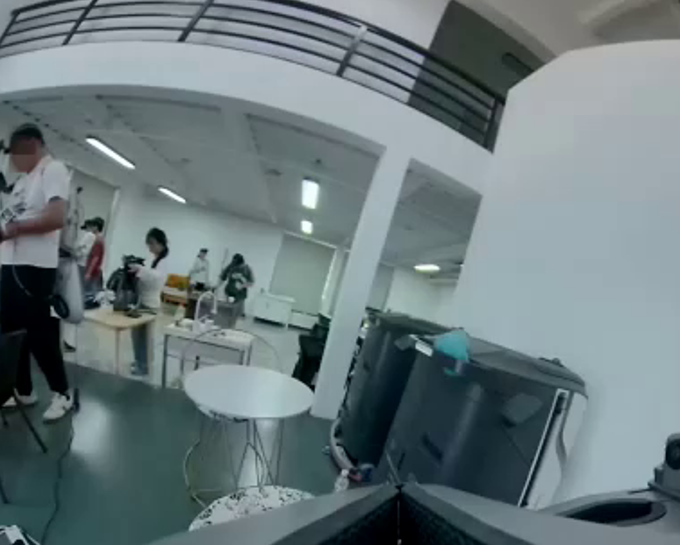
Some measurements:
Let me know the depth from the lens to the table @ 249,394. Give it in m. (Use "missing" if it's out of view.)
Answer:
0.95 meters
